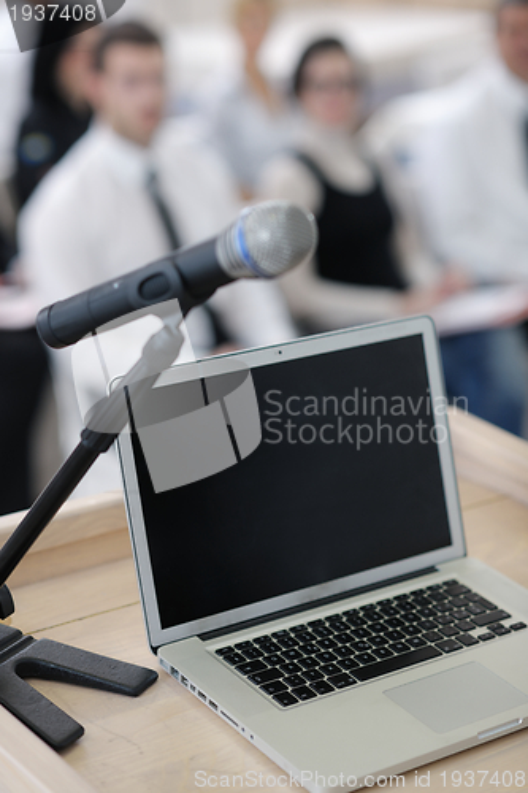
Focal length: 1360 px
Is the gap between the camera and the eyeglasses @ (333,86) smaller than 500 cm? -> yes
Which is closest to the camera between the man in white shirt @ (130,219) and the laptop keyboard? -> the laptop keyboard
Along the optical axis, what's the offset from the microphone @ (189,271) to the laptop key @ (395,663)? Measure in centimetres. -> 15.7 cm
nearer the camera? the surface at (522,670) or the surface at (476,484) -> the surface at (522,670)
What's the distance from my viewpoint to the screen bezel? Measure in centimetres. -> 115.7 cm
